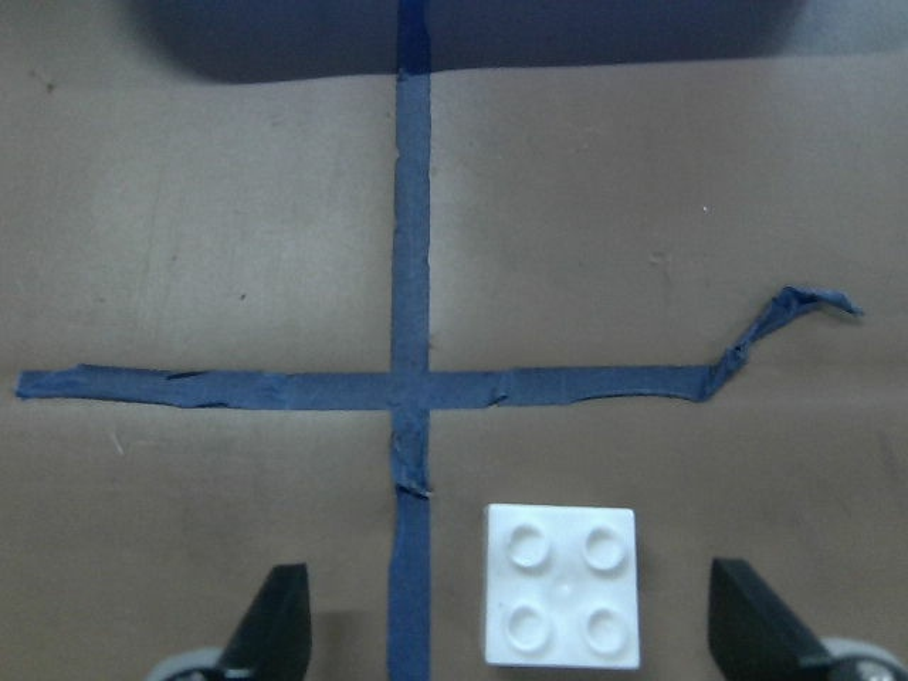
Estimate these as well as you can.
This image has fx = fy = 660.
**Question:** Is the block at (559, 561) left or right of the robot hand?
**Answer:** right

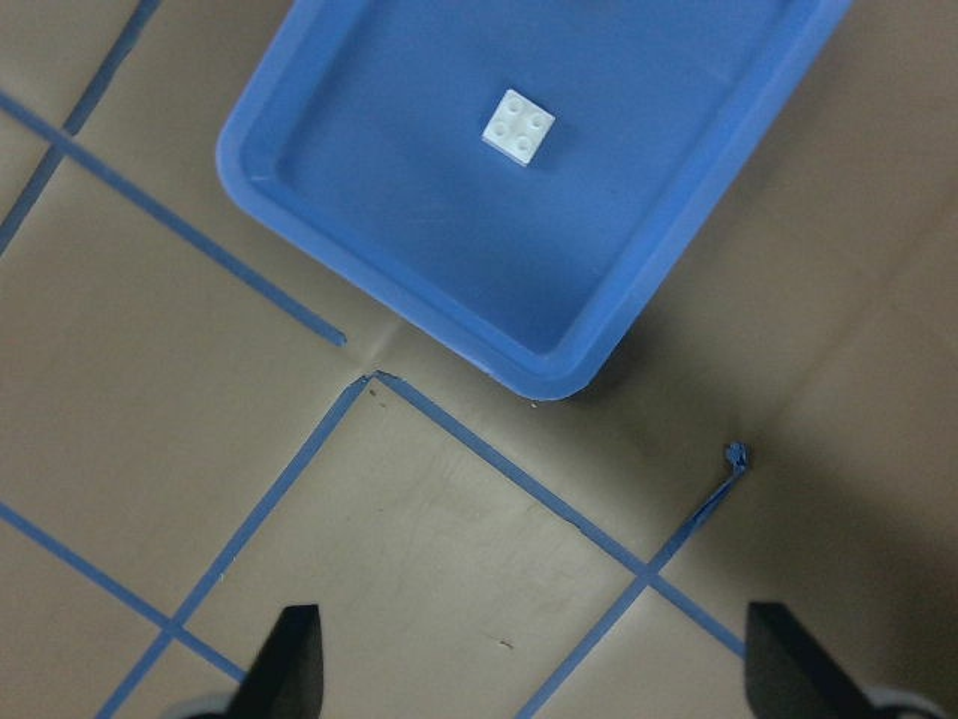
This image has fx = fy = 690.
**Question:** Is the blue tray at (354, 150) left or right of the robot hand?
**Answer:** left

